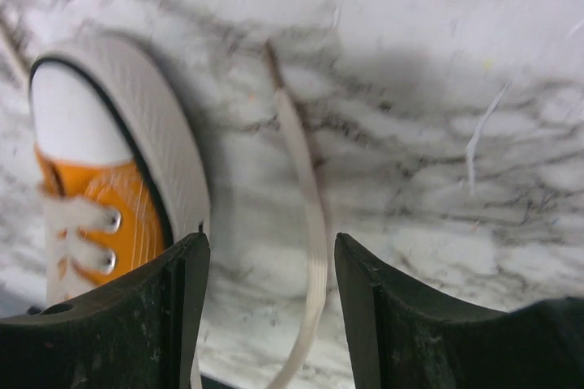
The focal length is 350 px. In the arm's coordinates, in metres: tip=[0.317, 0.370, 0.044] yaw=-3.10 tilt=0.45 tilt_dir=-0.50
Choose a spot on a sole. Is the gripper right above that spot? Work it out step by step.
Sole: at (172, 138)
Spot straight below the gripper: (293, 204)
Offset right in the image ≈ -0.044 m
Offset up in the image ≈ 0.039 m
Image right, in the arm's axes = (cos(yaw), sin(yaw)) = (cos(-3.10), sin(-3.10)) = (-0.999, -0.042)
Image up, in the arm's axes = (-sin(yaw), cos(yaw)) = (0.042, -0.999)
Move = offset right * image right + offset up * image up = -0.044 * (-0.999, -0.042) + 0.039 * (0.042, -0.999) = (0.046, -0.037) m
Target = tip + move = (0.317, 0.370) + (0.046, -0.037) = (0.363, 0.333) m
Length of the move = sqrt(0.046^2 + (-0.037)^2) = 0.059 m
Lined up (within 0.02 m)? 0.059 >= 0.02, so no
